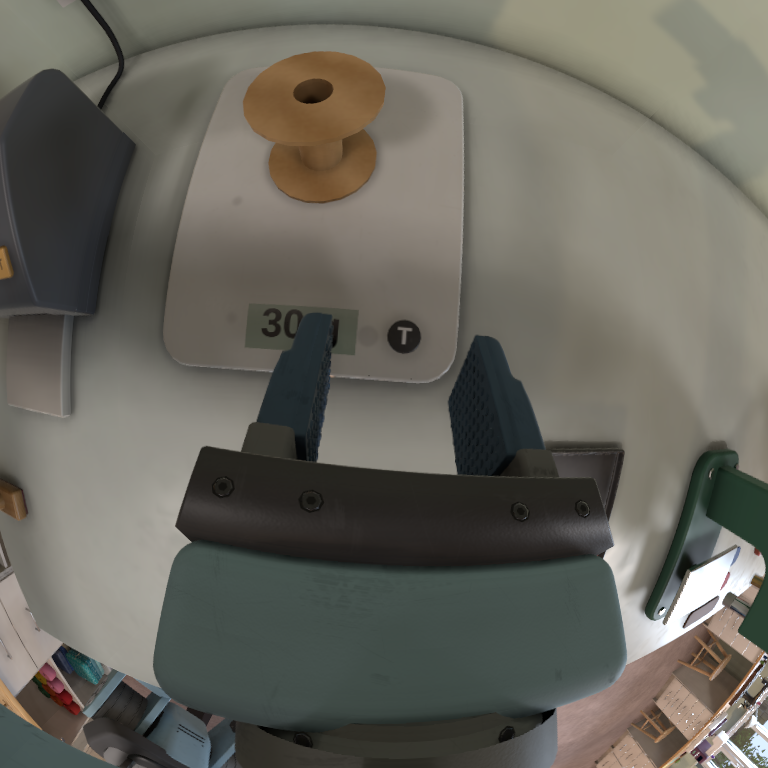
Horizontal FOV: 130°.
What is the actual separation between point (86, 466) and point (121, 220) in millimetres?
184

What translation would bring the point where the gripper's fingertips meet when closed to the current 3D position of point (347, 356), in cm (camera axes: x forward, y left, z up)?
(4.5, 2.4, 0.6)

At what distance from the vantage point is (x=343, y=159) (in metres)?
0.164

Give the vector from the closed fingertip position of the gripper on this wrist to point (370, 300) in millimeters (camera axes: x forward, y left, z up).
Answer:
(44, 12, 36)

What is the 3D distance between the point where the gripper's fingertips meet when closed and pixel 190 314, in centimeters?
12.3

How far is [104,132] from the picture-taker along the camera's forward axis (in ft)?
0.416

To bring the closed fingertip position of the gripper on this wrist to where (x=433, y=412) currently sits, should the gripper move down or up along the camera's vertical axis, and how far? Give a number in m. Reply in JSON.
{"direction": "down", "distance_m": 0.026}

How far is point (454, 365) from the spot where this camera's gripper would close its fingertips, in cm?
7.8

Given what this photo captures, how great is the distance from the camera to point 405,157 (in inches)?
6.71

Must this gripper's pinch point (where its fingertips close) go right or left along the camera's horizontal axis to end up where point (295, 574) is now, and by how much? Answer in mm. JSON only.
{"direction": "left", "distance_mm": 20}

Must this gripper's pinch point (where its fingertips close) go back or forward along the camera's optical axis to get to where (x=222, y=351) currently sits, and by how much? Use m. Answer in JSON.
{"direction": "forward", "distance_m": 0.039}

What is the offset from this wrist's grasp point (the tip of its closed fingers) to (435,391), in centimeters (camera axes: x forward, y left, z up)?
(6.9, -2.6, -1.3)

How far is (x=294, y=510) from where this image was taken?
5.9 centimetres

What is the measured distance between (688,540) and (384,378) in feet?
1.160

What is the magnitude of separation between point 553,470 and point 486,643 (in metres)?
0.049

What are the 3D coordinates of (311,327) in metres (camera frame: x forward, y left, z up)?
(0.107, 0.023, 0.018)

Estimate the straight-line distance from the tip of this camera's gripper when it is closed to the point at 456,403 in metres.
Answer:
0.029

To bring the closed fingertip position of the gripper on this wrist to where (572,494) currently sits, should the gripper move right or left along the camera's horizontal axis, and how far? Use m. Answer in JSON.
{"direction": "right", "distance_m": 0.040}

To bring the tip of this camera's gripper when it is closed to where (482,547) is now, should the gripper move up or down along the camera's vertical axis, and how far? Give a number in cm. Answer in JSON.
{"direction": "down", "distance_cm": 4.0}

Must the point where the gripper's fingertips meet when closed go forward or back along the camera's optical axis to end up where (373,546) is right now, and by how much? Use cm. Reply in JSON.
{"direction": "back", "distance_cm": 7.5}
